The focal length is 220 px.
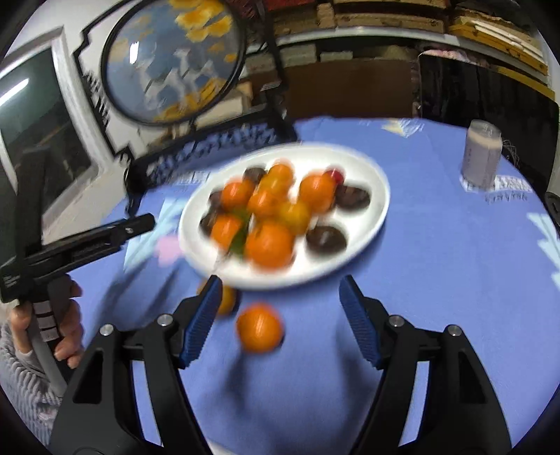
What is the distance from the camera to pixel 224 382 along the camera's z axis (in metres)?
0.14

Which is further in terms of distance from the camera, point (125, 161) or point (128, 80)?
point (125, 161)

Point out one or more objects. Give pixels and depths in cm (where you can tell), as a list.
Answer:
- pale cylindrical can [481,154]
- black carved stand [135,177]: 39.1 cm
- white plate [371,217]

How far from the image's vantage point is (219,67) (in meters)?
0.31

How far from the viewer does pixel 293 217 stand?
8.20 inches

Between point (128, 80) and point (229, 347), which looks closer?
point (229, 347)

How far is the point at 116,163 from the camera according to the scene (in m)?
1.01

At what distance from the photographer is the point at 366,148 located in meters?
0.36

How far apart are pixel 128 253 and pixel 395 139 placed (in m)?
0.53

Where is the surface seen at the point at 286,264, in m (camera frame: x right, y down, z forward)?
(0.006, 0.039, 0.193)

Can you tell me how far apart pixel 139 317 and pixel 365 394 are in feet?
0.80

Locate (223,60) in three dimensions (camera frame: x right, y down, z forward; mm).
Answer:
(-103, -293, 299)

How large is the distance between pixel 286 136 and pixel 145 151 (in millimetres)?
1270

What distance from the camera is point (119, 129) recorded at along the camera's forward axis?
0.96 metres

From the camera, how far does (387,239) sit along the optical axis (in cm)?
20.6

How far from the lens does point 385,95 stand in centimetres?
79.0
